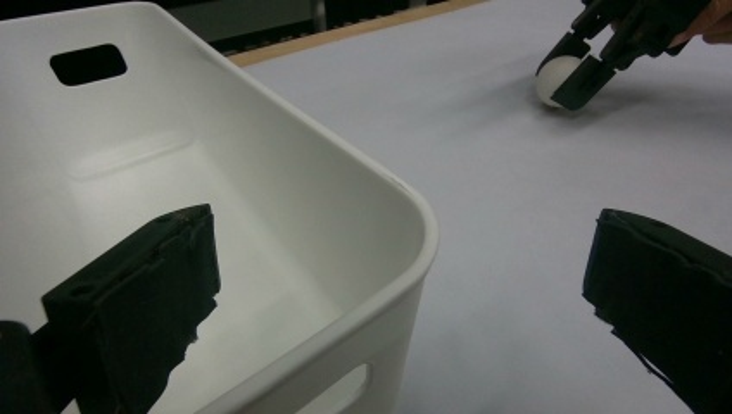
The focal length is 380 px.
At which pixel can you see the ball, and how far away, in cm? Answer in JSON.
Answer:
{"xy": [549, 80], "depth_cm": 29.8}

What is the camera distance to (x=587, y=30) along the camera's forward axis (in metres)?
0.30

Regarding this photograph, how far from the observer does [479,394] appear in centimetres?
15.0

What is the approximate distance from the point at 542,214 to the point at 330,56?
0.30 metres

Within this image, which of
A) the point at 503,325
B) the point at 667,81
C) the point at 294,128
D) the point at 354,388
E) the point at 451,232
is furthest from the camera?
the point at 667,81

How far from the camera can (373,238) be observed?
11.6 cm

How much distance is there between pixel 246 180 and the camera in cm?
21.3

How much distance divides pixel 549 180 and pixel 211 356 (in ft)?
0.73

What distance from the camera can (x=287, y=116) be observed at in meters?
0.13

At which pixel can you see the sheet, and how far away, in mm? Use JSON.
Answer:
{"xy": [484, 147], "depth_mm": 278}

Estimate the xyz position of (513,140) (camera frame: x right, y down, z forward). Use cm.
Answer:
(11.2, -5.1, 28.5)

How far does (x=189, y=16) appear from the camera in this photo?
1.60 metres

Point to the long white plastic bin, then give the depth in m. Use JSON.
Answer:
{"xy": [285, 173], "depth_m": 0.155}

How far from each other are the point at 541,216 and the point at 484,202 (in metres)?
0.03

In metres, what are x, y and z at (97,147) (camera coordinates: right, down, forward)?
(-0.192, -0.043, 0.265)

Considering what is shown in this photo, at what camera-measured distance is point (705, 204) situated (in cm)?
23.0

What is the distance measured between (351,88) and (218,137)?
0.17 meters

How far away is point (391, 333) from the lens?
3.30 inches

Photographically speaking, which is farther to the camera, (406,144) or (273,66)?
(273,66)

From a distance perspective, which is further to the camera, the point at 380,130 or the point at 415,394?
the point at 380,130
